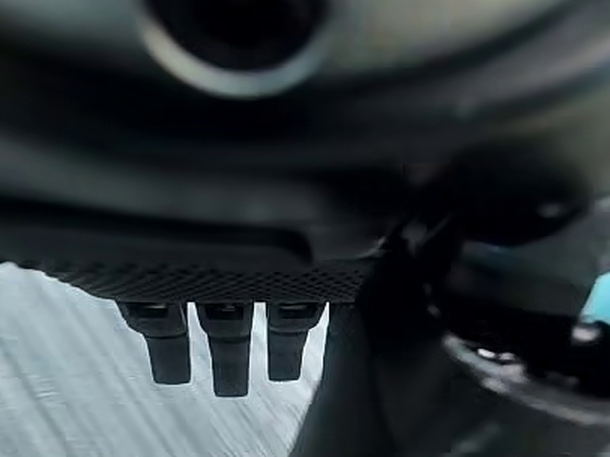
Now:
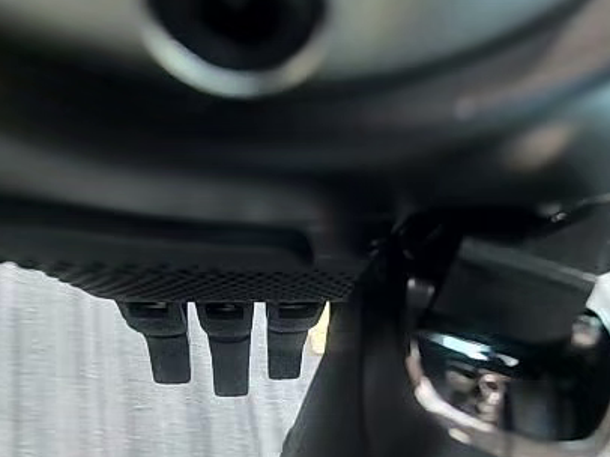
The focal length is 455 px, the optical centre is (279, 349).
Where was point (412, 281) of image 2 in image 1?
moved
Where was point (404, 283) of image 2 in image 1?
moved
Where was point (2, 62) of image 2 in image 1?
on the gripper
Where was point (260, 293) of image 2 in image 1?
on the gripper
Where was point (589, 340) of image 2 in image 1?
on the gripper
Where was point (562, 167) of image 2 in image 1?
on the gripper
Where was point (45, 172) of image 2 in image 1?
on the gripper
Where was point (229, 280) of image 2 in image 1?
on the gripper
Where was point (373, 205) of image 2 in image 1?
on the gripper
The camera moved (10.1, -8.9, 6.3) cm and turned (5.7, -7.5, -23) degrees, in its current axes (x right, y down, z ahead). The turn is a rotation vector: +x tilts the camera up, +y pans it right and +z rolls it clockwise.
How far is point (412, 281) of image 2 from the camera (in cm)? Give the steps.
In image 1: it moved, so can't triangulate
Depth ≈ 7.0 cm
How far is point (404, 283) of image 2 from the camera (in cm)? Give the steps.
In image 1: it moved, so can't triangulate
Depth ≈ 7.1 cm
